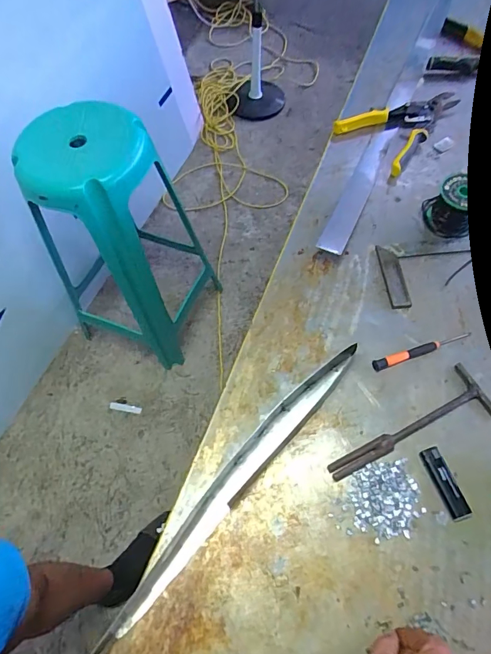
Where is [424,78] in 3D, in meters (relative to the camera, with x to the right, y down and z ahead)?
(0.366, -0.507, 0.879)

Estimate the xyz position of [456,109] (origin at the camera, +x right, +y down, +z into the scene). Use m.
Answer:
(0.404, -0.417, 0.826)

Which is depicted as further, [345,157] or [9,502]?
[9,502]

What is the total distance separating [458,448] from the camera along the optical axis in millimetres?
532

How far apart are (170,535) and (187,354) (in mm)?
949

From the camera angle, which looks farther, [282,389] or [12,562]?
[12,562]

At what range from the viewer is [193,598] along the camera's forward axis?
0.467m

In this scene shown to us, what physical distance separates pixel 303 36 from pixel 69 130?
210.9cm

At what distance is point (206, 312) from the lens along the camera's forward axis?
4.899 ft

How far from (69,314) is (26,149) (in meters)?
0.617

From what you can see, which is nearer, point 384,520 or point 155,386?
point 384,520

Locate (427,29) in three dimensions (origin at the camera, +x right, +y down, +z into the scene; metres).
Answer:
(0.410, -0.671, 0.970)

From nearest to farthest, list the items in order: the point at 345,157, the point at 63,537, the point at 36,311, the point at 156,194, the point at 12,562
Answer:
1. the point at 12,562
2. the point at 345,157
3. the point at 63,537
4. the point at 36,311
5. the point at 156,194

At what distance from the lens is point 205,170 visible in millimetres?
1852

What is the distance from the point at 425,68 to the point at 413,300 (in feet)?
1.832

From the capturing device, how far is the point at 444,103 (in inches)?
32.12

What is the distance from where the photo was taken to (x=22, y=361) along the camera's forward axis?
1.333m

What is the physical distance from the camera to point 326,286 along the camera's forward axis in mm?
650

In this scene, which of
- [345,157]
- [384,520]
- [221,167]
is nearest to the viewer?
[384,520]

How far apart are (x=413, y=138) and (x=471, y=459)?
54.8 centimetres

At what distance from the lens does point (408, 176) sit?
75.5 cm

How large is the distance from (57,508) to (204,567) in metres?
0.930

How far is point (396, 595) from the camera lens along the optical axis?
1.513 ft
